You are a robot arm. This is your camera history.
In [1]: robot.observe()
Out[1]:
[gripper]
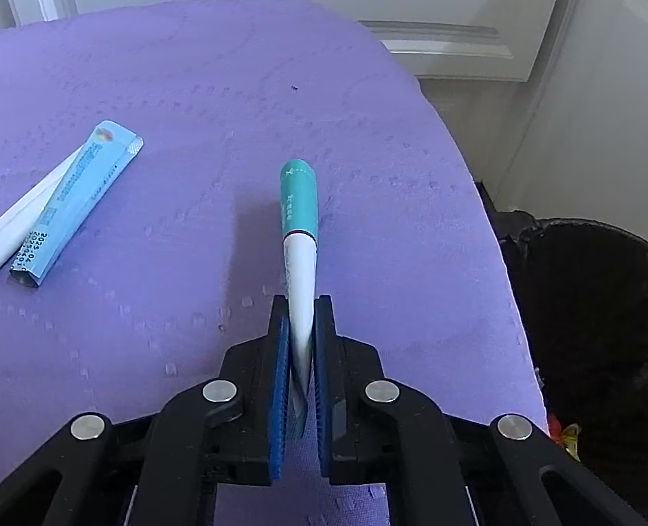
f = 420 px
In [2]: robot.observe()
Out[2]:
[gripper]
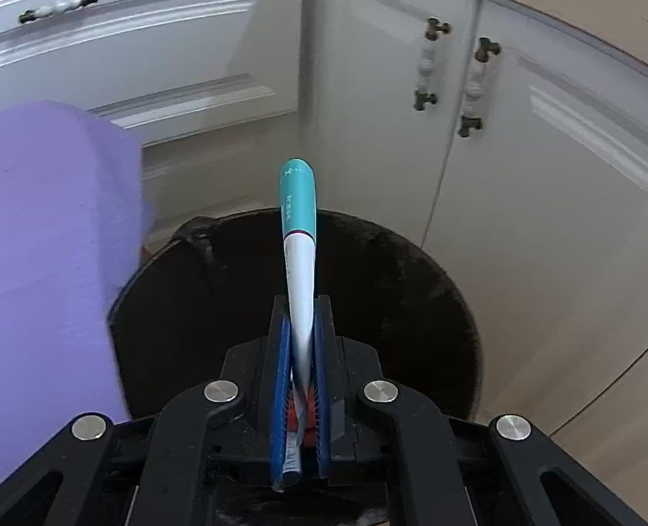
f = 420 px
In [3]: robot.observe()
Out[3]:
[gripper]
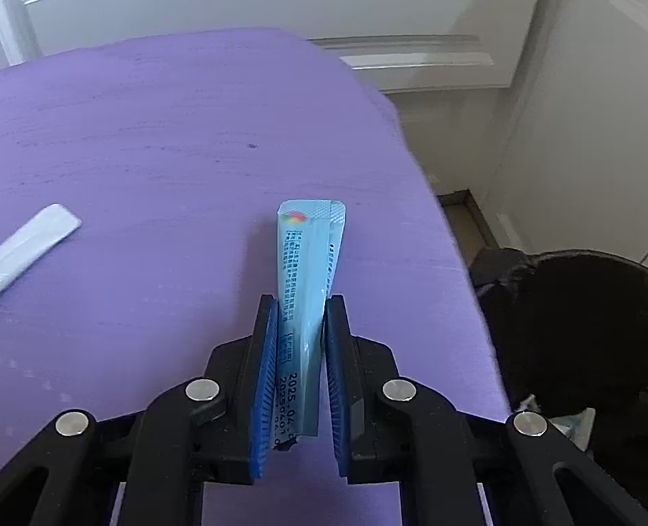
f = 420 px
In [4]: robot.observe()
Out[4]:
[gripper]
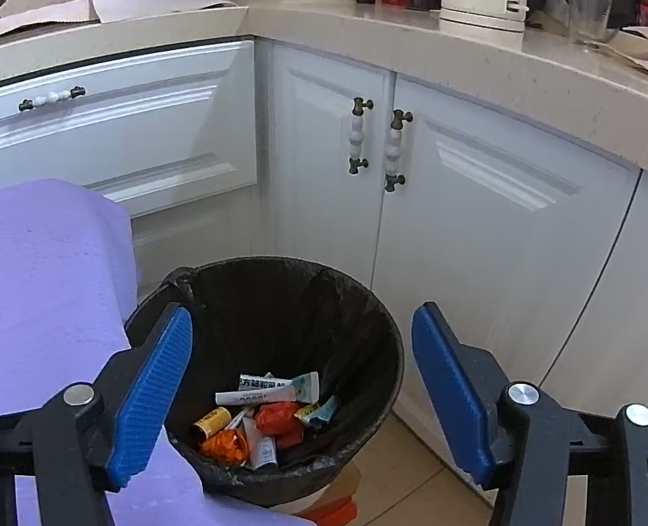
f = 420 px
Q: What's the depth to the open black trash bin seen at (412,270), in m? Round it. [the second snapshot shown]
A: 0.35 m
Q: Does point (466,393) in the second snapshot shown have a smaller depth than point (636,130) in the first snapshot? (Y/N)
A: Y
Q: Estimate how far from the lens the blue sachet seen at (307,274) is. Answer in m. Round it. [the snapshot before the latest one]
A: 0.12 m
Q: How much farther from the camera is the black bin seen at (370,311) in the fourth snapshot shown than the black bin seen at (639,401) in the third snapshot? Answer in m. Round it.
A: 0.16 m
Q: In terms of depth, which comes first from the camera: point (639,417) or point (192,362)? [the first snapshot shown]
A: Point (192,362)
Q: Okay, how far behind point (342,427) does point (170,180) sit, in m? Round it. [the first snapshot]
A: 0.09 m
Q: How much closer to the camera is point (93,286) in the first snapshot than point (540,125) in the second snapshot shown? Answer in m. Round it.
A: 0.23 m
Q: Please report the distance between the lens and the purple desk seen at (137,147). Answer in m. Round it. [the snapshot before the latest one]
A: 0.19 m
